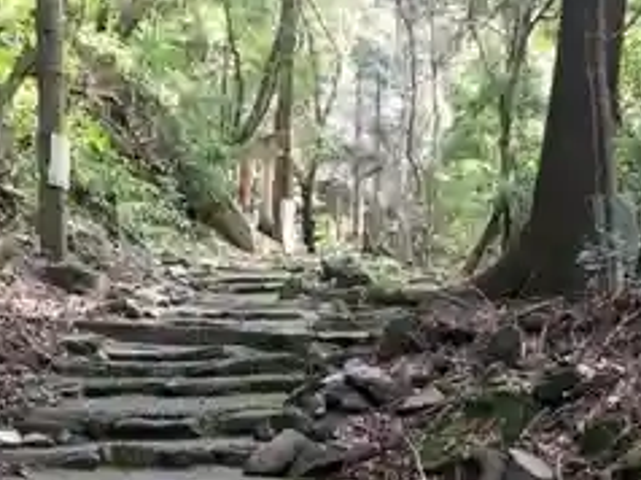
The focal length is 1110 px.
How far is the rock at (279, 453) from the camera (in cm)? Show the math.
Opposite edges: (297, 430), (256, 476)
True size ≈ 27.8 cm
Apparent size = √((297 - 256)² + (476 - 430)²) = 62 px
Depth = focal length · true size / apparent size = 1110 · 27.8 / 62 = 497.7 cm
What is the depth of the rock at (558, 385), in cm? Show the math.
Opposite edges: (534, 398), (583, 374)
True size ≈ 23.8 cm
Apparent size = √((583 - 534)² + (398 - 374)²) = 55 px
Depth = focal length · true size / apparent size = 1110 · 23.8 / 55 = 480.3 cm
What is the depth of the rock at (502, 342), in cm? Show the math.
Opposite edges: (483, 344), (524, 345)
True size ≈ 20.0 cm
Apparent size = √((524 - 483)² + (345 - 344)²) = 41 px
Depth = focal length · true size / apparent size = 1110 · 20.0 / 41 = 541.5 cm
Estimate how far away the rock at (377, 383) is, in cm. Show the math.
Opposite edges: (349, 363), (399, 400)
True size ≈ 31.6 cm
Apparent size = √((399 - 349)² + (400 - 363)²) = 62 px
Depth = focal length · true size / apparent size = 1110 · 31.6 / 62 = 565.7 cm
